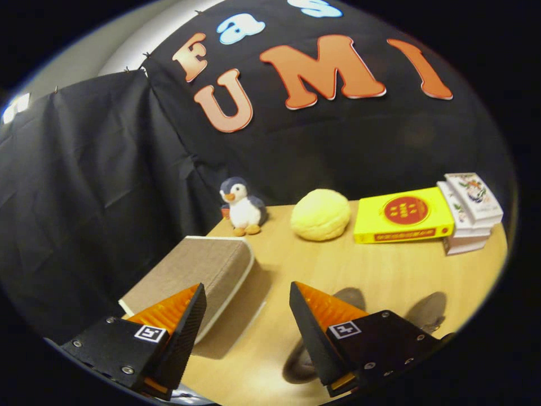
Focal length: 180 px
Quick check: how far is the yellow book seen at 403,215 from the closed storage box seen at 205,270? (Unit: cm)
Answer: 49.0 centimetres.
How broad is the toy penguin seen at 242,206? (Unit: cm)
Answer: 12.6 centimetres.
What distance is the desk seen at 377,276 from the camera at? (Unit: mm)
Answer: 307 millimetres.
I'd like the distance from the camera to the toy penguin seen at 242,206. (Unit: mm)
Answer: 644 millimetres.
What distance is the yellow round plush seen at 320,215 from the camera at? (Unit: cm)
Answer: 45.2 centimetres.
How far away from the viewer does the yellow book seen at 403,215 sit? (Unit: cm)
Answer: 35.5 centimetres.
